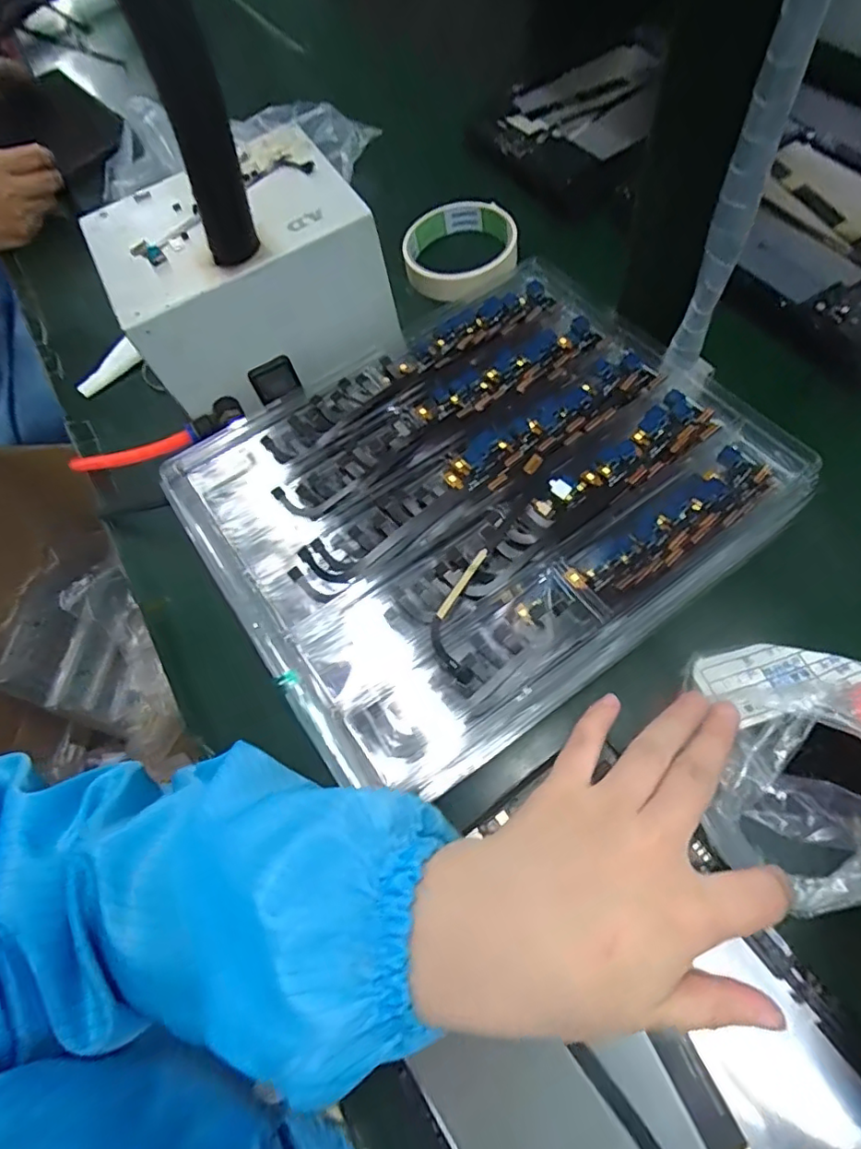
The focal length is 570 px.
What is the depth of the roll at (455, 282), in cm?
43.6
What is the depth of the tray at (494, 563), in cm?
31.2
